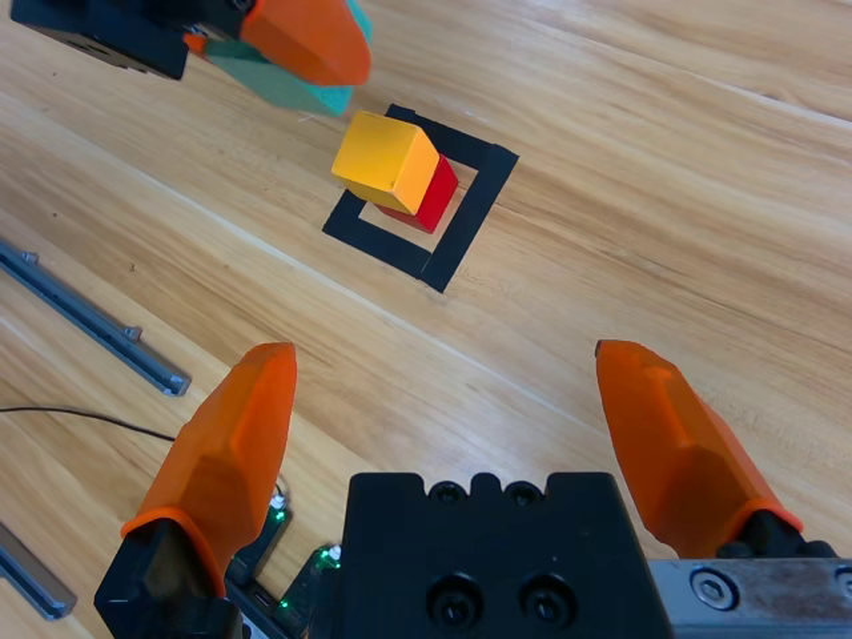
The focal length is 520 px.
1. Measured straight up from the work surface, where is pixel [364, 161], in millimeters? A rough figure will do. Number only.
80
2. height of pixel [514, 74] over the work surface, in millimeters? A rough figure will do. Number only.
0
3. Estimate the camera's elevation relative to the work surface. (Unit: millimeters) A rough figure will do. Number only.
324
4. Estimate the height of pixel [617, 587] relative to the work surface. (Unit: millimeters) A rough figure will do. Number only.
249
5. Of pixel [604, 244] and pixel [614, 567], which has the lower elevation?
pixel [604, 244]
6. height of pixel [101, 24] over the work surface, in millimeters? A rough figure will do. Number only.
233
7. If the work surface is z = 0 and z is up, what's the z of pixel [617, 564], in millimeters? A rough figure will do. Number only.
247
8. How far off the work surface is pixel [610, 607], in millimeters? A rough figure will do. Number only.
252
